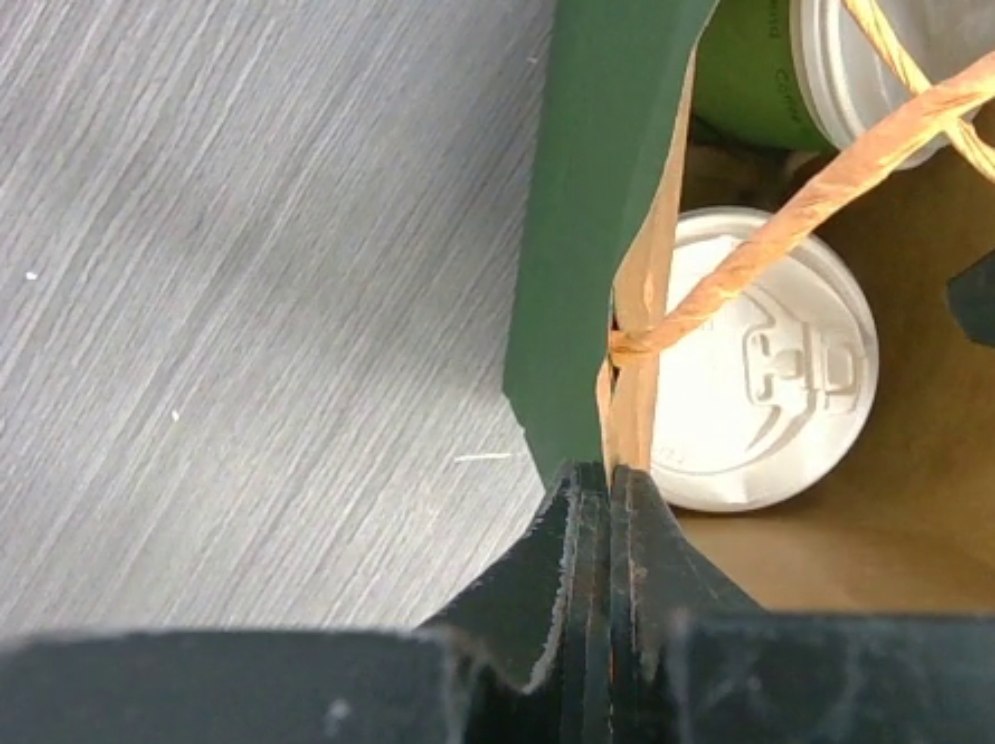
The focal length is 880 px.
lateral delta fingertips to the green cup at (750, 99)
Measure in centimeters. 4.5 cm right, more or less.
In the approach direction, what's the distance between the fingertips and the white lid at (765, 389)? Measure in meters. Close to 0.076 m.
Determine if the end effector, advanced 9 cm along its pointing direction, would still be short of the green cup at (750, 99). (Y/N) Y
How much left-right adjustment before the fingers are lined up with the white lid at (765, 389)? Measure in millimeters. Looks like 44 mm right.
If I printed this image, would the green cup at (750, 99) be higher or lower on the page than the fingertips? In the image, the green cup at (750, 99) appears higher than the fingertips.
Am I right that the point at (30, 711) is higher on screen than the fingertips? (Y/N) N.
